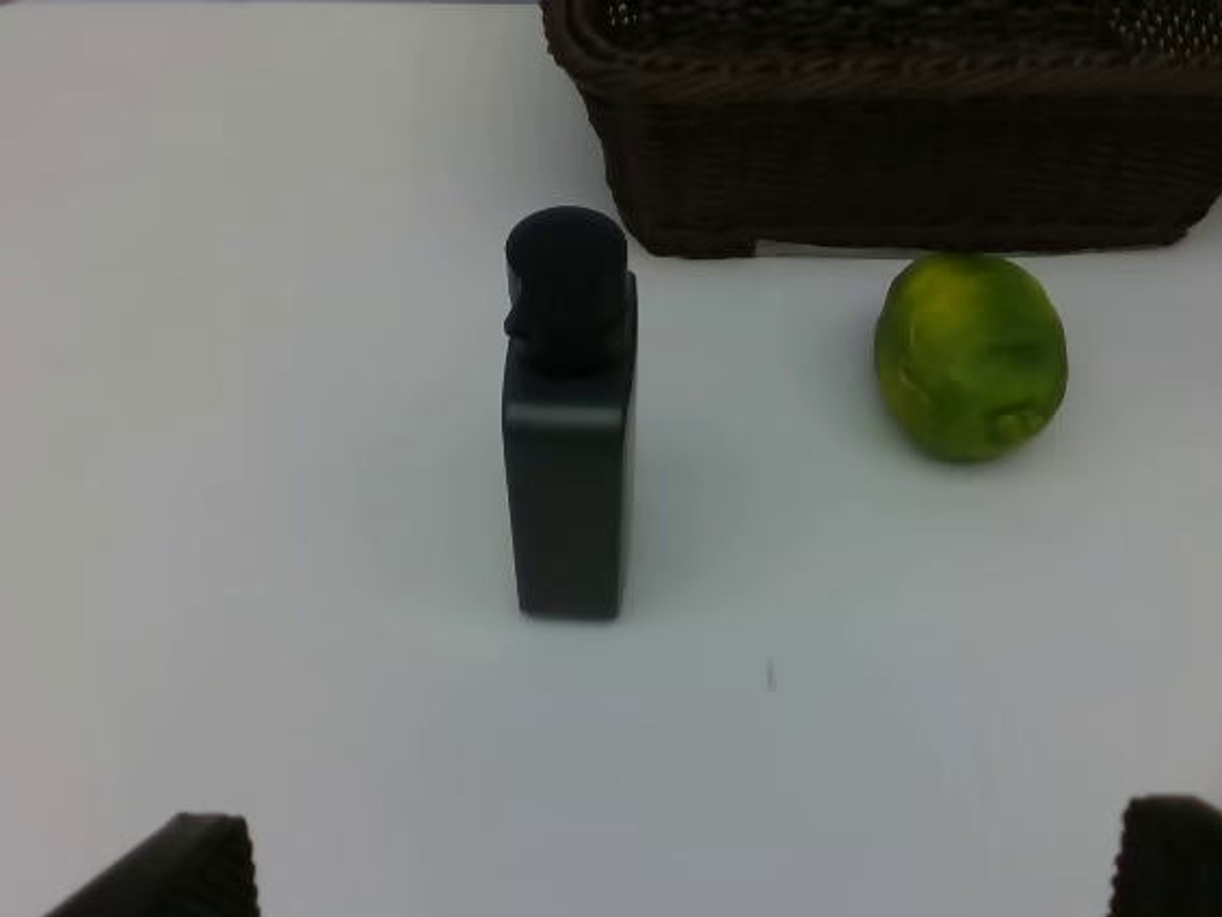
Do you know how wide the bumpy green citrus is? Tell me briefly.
The bumpy green citrus measures 0.065 m across.
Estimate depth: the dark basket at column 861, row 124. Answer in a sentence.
The depth of the dark basket at column 861, row 124 is 0.474 m.
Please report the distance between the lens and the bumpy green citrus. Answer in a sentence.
The distance between the camera and the bumpy green citrus comes out to 0.447 m.
